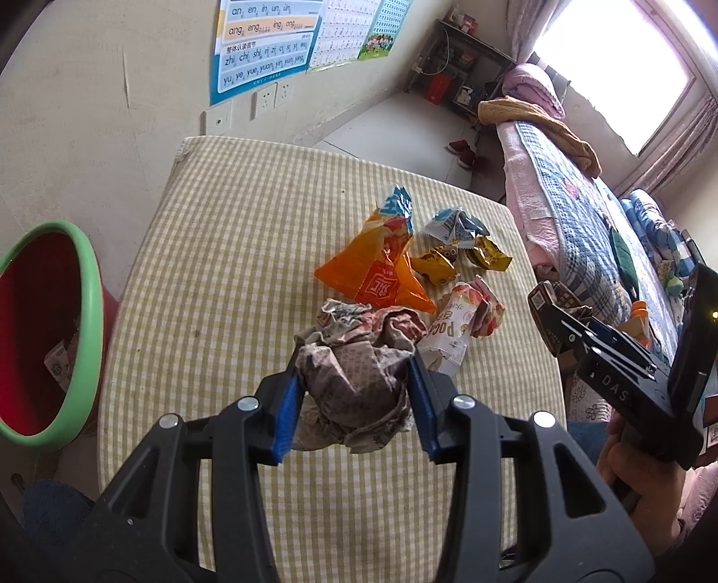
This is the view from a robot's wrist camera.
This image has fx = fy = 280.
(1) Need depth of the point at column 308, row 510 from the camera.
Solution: about 0.16 m
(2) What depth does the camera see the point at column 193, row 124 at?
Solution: about 0.44 m
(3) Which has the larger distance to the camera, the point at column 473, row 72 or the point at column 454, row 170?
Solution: the point at column 473, row 72
